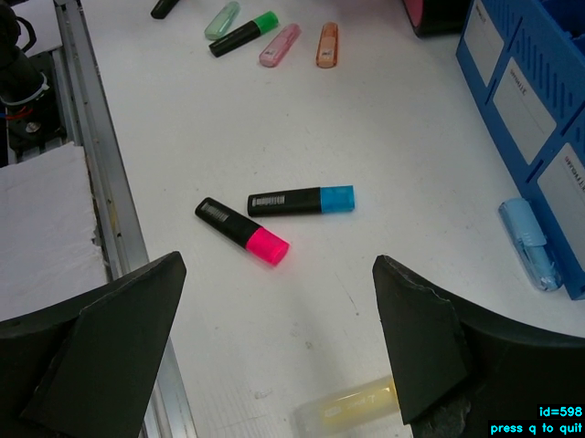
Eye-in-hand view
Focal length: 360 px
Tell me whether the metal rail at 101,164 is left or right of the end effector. left
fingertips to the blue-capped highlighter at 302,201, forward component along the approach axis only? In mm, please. around 155 mm
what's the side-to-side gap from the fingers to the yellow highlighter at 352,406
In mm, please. right 49 mm
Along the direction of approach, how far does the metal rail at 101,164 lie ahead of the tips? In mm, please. around 257 mm
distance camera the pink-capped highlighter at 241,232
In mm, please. around 336 mm
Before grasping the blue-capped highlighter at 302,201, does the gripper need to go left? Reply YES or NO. NO
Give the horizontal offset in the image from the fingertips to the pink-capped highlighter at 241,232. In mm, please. left 42 mm
